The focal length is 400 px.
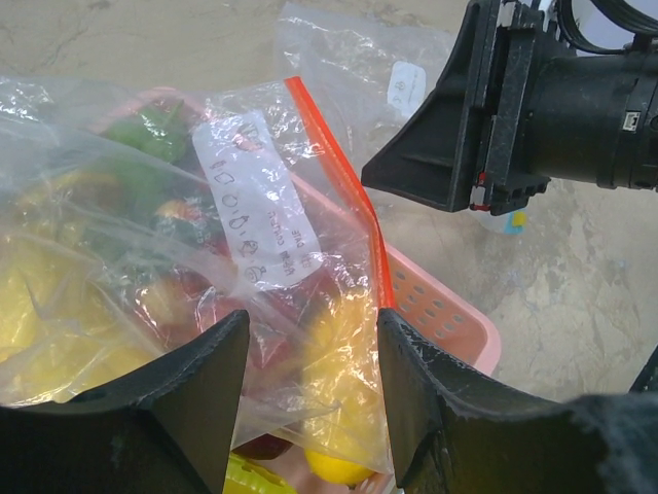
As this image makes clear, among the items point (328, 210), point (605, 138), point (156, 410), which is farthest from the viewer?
point (328, 210)

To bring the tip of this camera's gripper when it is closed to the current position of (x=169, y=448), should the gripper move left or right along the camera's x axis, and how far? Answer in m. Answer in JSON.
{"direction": "left", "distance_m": 0.023}

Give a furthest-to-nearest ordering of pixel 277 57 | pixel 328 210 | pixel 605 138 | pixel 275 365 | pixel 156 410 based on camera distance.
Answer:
pixel 277 57, pixel 328 210, pixel 275 365, pixel 605 138, pixel 156 410

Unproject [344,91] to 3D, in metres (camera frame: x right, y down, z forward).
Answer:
(0.011, -0.162, 0.406)

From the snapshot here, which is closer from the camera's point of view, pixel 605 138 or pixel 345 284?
pixel 605 138

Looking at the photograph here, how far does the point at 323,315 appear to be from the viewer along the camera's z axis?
0.23 metres

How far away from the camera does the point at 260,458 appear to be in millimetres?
232

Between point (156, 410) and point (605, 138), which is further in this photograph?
point (605, 138)

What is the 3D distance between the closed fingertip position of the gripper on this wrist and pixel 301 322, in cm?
7.9

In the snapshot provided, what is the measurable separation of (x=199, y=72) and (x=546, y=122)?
13.91 inches

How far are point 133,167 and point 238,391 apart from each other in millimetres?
187

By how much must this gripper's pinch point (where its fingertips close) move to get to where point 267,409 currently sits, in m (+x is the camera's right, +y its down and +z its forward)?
(-0.026, 0.057, 0.058)

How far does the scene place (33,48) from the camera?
1.304ft

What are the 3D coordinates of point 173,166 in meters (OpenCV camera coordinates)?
(-0.104, -0.054, 0.256)

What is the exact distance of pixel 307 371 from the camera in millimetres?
220

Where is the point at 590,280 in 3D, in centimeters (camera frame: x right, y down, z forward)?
(23.0, 2.7, 35.5)

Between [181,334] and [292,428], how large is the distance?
79 mm

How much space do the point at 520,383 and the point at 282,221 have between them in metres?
0.22

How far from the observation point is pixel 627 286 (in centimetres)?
35.7

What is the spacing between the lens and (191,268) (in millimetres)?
230

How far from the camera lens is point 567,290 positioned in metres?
0.35

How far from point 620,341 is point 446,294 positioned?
7.99 inches

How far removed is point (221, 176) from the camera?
0.25m

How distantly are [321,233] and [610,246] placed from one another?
0.981ft

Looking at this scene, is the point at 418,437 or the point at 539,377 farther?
the point at 539,377

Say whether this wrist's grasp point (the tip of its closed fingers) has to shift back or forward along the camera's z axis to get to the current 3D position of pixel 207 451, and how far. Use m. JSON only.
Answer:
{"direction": "back", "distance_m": 0.051}

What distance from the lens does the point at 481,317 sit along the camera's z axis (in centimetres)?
23.5
